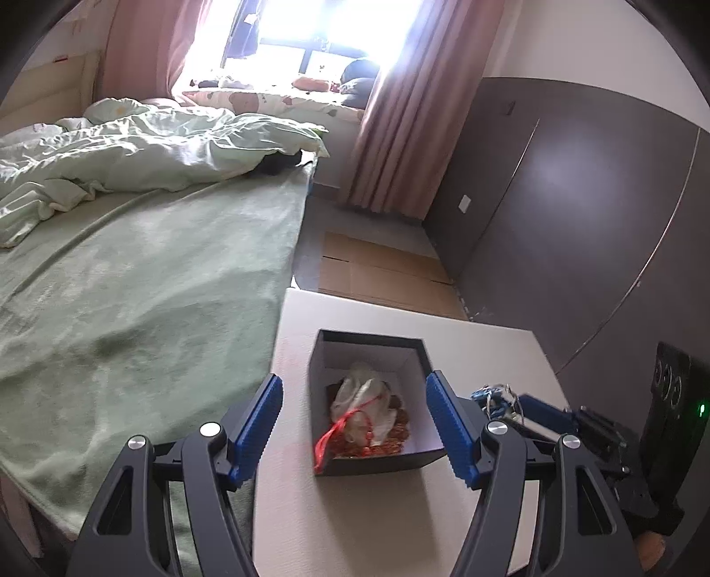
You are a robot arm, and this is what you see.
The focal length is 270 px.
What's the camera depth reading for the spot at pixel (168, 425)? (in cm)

Approx. 18 cm.

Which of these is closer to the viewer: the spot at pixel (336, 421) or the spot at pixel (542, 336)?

The spot at pixel (336, 421).

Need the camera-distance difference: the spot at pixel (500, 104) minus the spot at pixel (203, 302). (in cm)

Approx. 73 cm.

